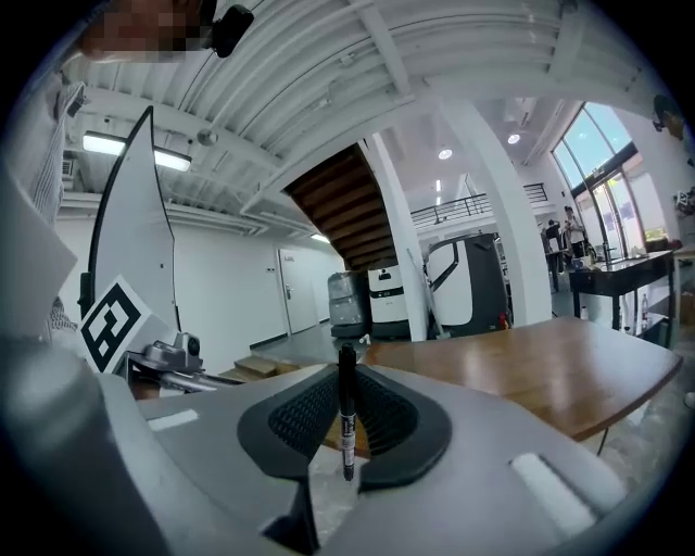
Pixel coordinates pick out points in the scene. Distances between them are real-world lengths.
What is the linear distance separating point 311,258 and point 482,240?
3.77m

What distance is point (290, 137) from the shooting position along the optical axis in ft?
4.70

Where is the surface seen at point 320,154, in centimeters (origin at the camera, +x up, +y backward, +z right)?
(141.4, -155.3, -29.5)

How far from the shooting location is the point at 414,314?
50.91 inches

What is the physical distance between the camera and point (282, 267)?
3.44m

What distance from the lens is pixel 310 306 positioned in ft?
12.87

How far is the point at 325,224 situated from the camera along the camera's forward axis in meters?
2.66

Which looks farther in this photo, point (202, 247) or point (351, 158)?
point (202, 247)

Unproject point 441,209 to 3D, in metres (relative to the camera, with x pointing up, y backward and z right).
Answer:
(2.812, -5.561, 3.646)

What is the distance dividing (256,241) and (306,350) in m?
2.31

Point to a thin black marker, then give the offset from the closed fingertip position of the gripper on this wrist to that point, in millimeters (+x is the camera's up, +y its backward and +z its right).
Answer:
(345, 404), offset (-34, 6, 6)

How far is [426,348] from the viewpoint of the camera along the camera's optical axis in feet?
2.02

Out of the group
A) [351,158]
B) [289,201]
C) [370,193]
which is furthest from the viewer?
[289,201]

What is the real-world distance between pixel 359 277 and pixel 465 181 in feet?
21.88

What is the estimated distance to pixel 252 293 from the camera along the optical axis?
9.104 ft

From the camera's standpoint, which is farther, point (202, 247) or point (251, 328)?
point (251, 328)

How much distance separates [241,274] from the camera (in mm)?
2652

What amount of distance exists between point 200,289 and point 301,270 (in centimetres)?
221.8
